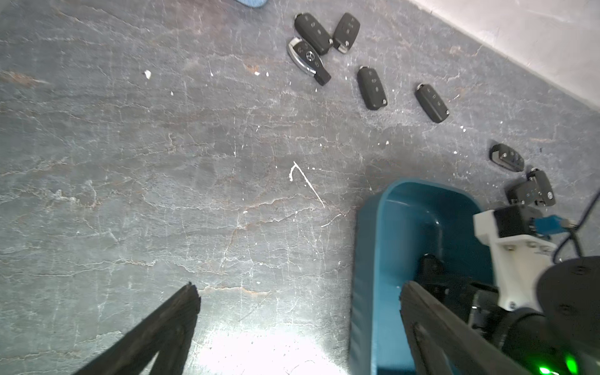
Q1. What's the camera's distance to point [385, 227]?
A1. 29.2 cm

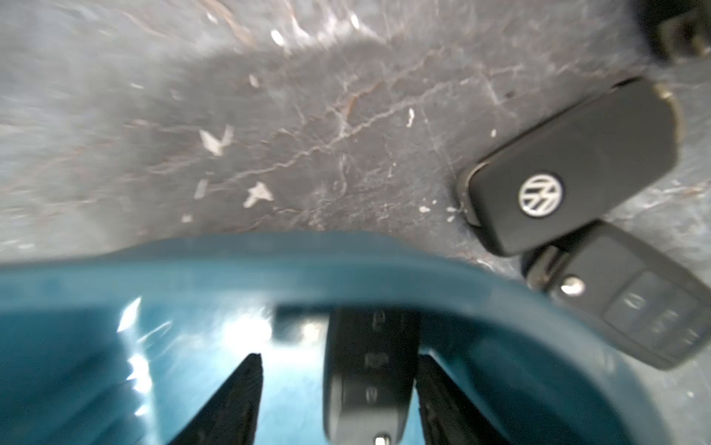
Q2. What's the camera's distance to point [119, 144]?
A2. 9.2 cm

